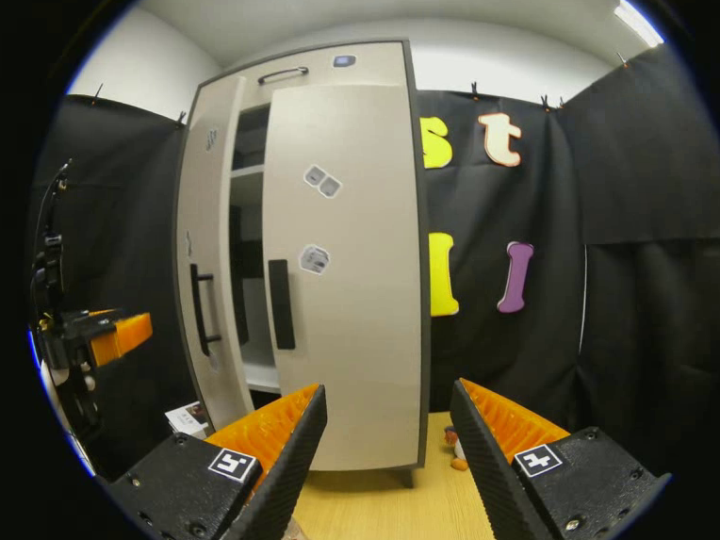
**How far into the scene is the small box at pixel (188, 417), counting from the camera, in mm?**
607 millimeters

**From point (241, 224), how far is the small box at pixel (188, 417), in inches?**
26.1 inches

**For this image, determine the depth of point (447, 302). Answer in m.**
0.975 meters

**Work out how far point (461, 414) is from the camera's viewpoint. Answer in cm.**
11.6 centimeters

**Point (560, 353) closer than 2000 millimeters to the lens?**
Yes

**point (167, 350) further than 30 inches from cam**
Yes

